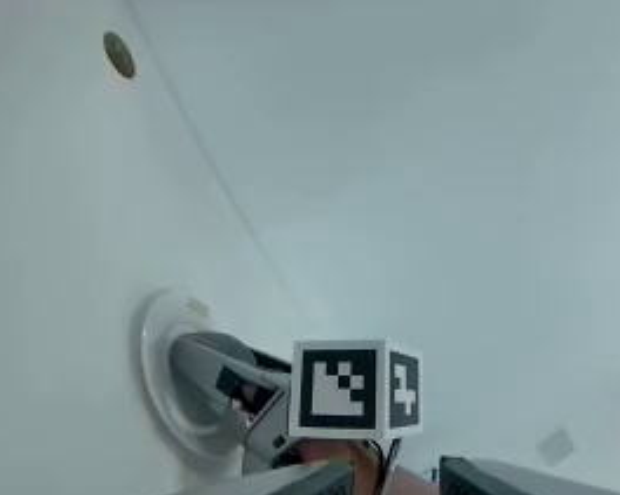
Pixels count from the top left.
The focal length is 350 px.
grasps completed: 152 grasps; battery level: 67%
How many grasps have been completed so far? 152 grasps have been completed so far.
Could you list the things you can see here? I can see a cube with printed markers, a grey and white mechanical arm on a round white base, gripper fingers at the bottom edge, a small dark oval disc, and pale plain surfaces.
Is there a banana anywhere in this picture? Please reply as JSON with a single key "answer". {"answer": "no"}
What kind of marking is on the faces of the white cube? Black-and-white square marker patterns
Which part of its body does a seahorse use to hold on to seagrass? A seahorse holds on to seagrass with its curling tail.
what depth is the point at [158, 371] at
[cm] 29.3
